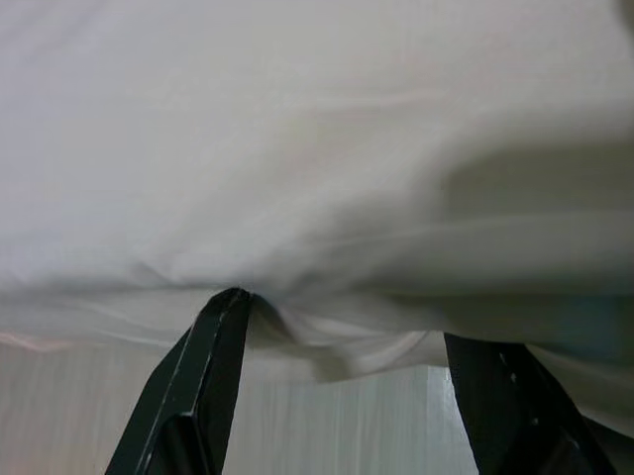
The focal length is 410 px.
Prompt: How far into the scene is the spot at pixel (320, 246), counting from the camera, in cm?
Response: Around 7.6 cm

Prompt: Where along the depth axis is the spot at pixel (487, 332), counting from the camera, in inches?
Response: Around 3.0 in

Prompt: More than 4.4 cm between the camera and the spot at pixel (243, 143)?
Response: Yes

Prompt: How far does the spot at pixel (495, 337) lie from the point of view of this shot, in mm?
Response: Around 78 mm

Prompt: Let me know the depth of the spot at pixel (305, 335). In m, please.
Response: Around 0.106 m

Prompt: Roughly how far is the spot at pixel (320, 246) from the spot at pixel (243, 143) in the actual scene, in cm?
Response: Around 3.1 cm

